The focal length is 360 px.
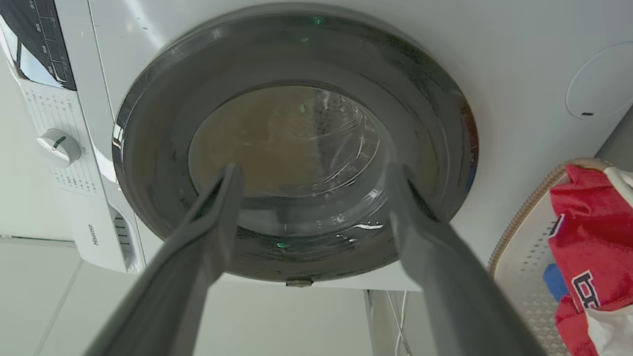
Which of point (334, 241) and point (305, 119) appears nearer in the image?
point (305, 119)

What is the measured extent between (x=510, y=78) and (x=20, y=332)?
1.506 m

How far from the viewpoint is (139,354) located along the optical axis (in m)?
0.062

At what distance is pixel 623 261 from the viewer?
0.399m

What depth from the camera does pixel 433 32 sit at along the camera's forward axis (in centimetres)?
40.2

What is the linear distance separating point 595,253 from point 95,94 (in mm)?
618

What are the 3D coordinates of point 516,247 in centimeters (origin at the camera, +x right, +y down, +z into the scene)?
(30.6, 10.7, 57.1)

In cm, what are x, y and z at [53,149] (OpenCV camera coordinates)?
(-35.7, -3.8, 47.6)

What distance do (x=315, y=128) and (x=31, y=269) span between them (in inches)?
53.26

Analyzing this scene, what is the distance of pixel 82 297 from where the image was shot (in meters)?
1.252

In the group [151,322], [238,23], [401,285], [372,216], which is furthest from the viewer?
[401,285]

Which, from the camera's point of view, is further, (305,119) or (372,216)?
(372,216)

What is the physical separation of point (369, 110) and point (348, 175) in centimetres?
17.2

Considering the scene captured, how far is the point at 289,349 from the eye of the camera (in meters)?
1.336

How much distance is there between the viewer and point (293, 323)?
1.407 metres

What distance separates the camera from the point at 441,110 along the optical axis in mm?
424

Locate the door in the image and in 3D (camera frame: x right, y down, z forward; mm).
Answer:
(293, 142), at (-37, -54, 545)

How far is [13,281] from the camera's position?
125.8 centimetres
